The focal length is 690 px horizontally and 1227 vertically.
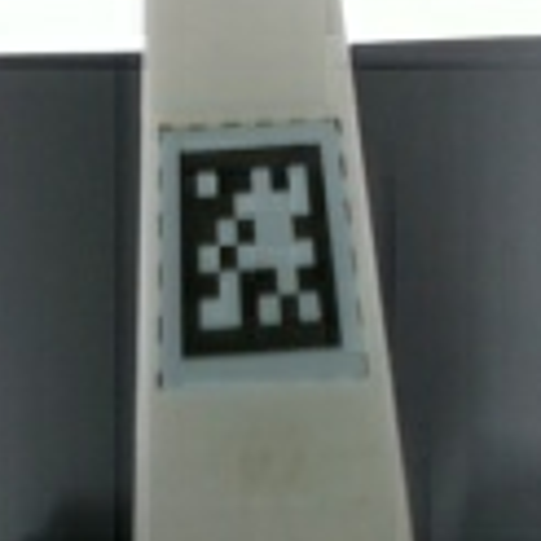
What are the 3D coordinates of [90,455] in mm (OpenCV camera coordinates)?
(-101, 58, 381)

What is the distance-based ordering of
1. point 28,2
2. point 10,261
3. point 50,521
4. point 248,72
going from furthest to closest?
point 50,521 → point 10,261 → point 28,2 → point 248,72

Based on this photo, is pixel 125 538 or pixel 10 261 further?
pixel 125 538

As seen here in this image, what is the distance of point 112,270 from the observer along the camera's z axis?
31.1 centimetres

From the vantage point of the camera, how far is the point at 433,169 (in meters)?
0.288

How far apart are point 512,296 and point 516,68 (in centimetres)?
8.0

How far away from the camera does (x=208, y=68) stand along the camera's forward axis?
0.098 meters

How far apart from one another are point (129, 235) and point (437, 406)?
16.7cm

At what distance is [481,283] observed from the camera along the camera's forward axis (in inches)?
12.59

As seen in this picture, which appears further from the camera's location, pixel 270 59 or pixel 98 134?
pixel 98 134

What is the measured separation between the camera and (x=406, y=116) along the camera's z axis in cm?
27.5

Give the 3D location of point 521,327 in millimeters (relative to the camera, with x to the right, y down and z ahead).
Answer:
(117, 15, 335)

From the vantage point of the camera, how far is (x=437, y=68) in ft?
0.868

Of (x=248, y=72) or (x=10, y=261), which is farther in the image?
(x=10, y=261)

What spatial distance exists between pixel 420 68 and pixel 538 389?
14.4cm

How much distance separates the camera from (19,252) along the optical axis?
306mm

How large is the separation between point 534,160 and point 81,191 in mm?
184

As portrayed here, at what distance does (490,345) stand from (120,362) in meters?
0.180

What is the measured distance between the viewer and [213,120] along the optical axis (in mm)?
94

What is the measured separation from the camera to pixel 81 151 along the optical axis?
279 millimetres

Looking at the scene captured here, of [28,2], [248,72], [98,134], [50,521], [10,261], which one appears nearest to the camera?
[248,72]

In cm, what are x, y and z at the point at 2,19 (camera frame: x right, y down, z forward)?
(-8.1, -4.3, 20.8)

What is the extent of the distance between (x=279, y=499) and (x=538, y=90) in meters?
0.224
